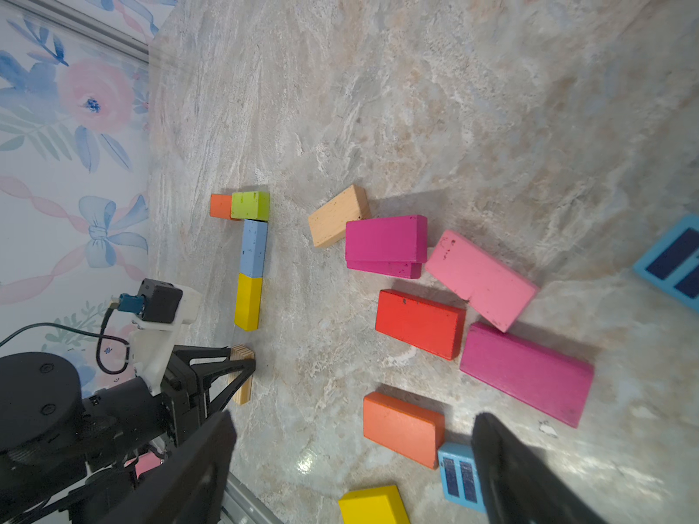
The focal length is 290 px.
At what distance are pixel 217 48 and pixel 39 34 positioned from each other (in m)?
0.450

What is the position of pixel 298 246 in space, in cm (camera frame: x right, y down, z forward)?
(-5.3, -1.5, 31.0)

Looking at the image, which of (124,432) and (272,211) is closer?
(124,432)

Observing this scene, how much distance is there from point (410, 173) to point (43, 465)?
31.7cm

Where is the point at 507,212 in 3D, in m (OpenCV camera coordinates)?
(0.097, -0.028, 0.176)

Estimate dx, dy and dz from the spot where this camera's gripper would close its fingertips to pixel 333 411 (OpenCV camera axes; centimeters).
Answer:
(-1.9, 7.9, 17.9)

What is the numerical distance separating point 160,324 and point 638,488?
34.2 centimetres

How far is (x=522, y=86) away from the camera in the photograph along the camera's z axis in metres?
0.171

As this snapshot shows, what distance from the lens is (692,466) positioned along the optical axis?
126 mm

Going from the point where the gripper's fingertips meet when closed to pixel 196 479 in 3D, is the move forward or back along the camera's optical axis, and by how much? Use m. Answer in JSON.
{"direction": "back", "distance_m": 0.020}

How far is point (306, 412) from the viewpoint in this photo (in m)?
0.298

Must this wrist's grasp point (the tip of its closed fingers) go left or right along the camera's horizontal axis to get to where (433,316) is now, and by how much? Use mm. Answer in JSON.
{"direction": "right", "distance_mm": 52}

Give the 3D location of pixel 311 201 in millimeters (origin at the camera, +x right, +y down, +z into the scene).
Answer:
(-38, -56, 296)

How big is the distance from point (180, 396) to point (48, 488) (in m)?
0.094

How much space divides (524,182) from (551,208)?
0.81 inches

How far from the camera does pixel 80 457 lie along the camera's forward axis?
23.0cm

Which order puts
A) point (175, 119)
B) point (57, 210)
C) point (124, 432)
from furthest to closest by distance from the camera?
point (57, 210) → point (175, 119) → point (124, 432)

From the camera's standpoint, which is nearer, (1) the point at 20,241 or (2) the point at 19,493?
(2) the point at 19,493

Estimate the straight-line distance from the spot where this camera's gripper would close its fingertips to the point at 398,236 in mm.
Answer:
121

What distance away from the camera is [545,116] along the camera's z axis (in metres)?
0.164

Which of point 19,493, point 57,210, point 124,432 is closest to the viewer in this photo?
point 19,493

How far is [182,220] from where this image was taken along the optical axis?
51.5cm

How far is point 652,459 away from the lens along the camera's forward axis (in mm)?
134

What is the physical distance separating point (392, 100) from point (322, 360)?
0.223m

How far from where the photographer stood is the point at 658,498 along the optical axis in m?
0.133

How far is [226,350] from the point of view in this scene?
1.192ft

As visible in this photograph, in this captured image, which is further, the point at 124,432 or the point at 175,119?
the point at 175,119
